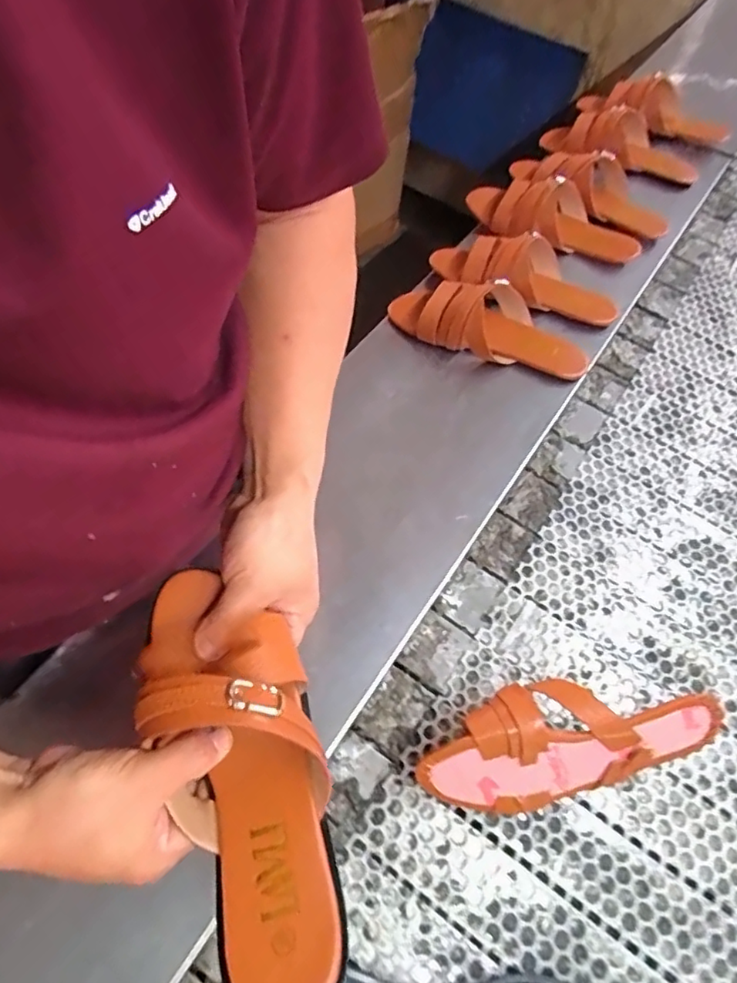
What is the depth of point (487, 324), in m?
0.644
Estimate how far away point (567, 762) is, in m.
0.427
